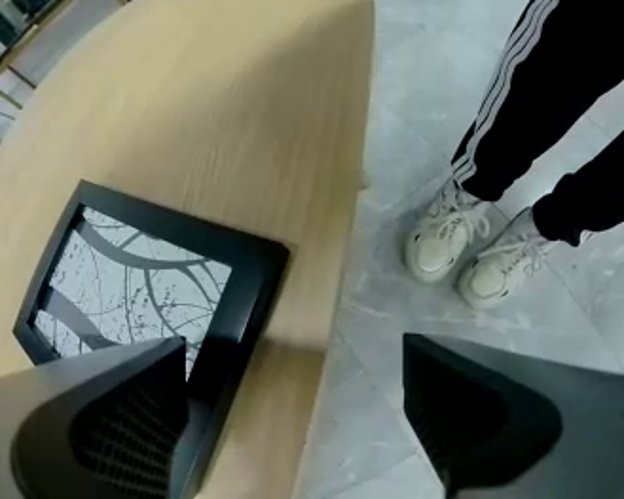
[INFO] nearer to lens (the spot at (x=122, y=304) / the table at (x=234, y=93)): spot at (x=122, y=304)
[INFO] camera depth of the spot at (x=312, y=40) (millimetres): 159
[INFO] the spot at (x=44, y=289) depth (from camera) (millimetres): 135
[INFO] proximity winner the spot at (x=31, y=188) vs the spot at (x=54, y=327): spot at (x=54, y=327)
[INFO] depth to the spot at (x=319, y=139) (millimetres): 134
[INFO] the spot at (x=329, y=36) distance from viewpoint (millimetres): 156
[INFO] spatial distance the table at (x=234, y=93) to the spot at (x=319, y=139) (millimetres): 72
